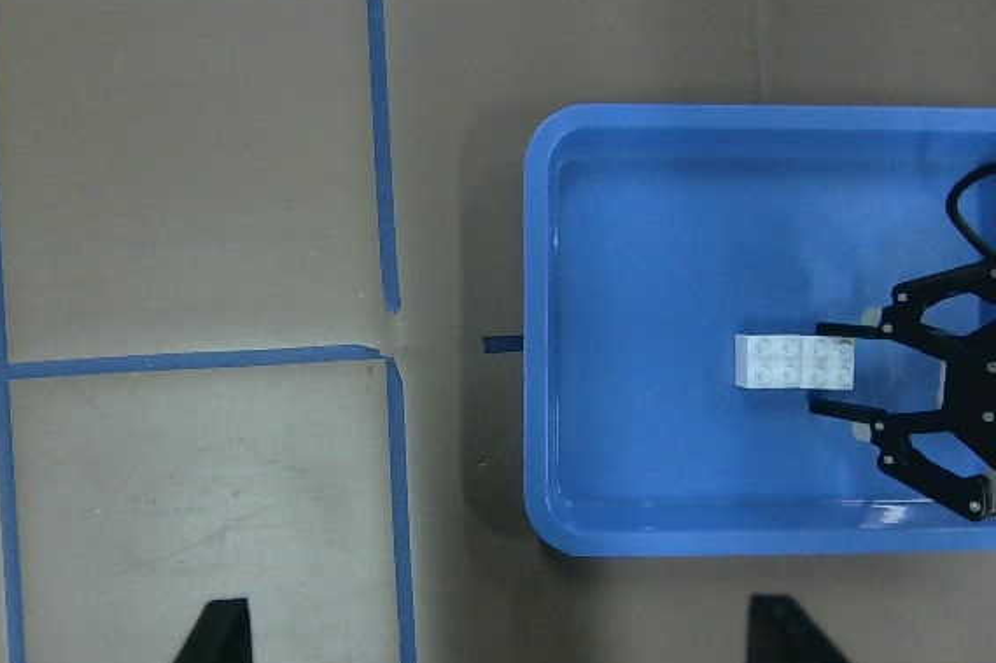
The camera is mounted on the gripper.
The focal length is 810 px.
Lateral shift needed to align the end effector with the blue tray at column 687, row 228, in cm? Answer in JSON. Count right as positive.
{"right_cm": 13.9}

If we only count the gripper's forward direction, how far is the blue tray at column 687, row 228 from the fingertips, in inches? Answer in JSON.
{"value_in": 14.1}

